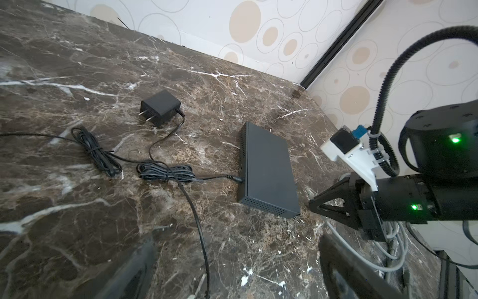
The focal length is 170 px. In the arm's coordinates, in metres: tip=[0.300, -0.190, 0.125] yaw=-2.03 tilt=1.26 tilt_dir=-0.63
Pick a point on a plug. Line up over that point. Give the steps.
Plug: at (160, 107)
Where the gripper would land: (180, 278)
Gap right in the image ≈ -0.079 m
Gap up in the image ≈ 0.185 m
Image right, in the arm's axes = (cos(yaw), sin(yaw)) = (cos(-2.03), sin(-2.03)) = (-0.443, -0.896)
Image up, in the arm's axes = (-sin(yaw), cos(yaw)) = (0.896, -0.443)
Move = gap right * image right + gap up * image up = -0.079 * (-0.443, -0.896) + 0.185 * (0.896, -0.443) = (0.201, -0.011) m
Goal = tip + move = (0.300, -0.190) + (0.201, -0.011) = (0.501, -0.201) m
Length of the move = sqrt(0.201^2 + (-0.011)^2) = 0.201 m
Lined up to begin with (within 0.02 m)? 0.201 >= 0.02, so no
